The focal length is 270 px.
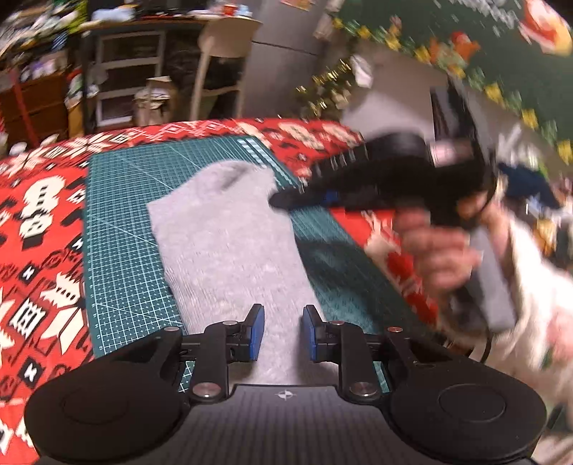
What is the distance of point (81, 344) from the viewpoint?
0.509 ft

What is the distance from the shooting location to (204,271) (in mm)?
207

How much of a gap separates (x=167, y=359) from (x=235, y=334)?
0.036 metres

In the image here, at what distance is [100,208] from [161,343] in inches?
10.06

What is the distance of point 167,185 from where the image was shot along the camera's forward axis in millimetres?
311

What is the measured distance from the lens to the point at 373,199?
0.189m

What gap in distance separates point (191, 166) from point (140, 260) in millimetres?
183

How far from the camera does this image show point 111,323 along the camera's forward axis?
0.176m

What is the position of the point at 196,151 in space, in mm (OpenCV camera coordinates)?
(-142, -157, 387)

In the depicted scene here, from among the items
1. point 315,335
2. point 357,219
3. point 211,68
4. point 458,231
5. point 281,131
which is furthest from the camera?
point 211,68

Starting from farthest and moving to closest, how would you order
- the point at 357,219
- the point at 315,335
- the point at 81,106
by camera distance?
1. the point at 81,106
2. the point at 357,219
3. the point at 315,335

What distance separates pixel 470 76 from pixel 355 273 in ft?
3.513

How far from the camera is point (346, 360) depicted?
7.5cm

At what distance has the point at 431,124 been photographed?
1.064 m

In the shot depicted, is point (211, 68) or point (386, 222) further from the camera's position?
point (211, 68)

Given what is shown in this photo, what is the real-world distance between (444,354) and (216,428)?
7.2 centimetres

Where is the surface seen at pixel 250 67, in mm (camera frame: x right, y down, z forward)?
(-214, -1100, 1319)

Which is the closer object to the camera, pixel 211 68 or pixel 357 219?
pixel 357 219

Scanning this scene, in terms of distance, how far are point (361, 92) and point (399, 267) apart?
1461 millimetres

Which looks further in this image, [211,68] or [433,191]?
[211,68]

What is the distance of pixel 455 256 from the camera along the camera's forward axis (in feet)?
0.529

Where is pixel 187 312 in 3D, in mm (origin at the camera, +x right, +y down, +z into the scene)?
(-75, 47, 190)

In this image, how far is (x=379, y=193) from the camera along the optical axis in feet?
0.598
